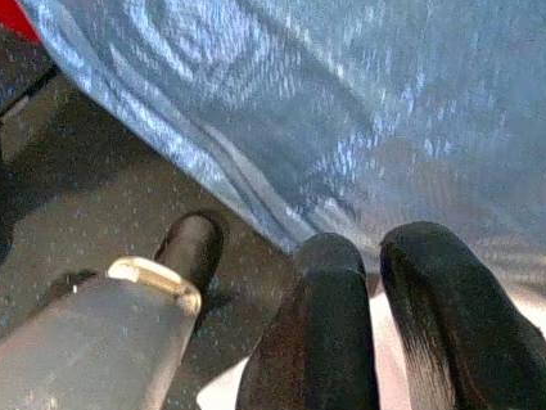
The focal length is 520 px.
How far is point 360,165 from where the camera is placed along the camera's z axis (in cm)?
20.2

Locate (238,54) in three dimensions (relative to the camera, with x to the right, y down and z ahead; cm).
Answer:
(-1.2, -5.4, 19.4)

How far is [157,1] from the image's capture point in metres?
0.199

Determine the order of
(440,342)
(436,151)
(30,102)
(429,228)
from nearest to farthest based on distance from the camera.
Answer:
1. (440,342)
2. (429,228)
3. (436,151)
4. (30,102)

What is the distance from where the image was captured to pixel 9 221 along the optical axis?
636 millimetres

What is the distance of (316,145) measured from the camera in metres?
0.210

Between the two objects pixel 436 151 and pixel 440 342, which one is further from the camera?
pixel 436 151

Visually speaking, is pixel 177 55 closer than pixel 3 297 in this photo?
Yes

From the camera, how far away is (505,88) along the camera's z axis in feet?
0.448

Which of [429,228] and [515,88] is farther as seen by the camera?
[515,88]

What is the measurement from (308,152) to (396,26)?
0.266 ft

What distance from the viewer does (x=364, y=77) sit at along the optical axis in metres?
0.162

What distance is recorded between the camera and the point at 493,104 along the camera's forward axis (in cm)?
14.2

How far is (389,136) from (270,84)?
49 millimetres

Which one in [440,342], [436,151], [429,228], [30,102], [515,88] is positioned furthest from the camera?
[30,102]

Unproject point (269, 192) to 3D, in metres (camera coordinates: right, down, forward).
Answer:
(-0.002, -0.006, 0.286)

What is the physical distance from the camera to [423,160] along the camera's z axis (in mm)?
177

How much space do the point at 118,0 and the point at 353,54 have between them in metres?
0.112

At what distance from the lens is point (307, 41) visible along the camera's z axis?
165 mm

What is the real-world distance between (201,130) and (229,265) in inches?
15.22

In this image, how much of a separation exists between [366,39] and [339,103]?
3.1 centimetres

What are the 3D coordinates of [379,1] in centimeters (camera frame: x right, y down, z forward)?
(2.8, -5.4, 14.0)

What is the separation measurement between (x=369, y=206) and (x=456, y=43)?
0.099m
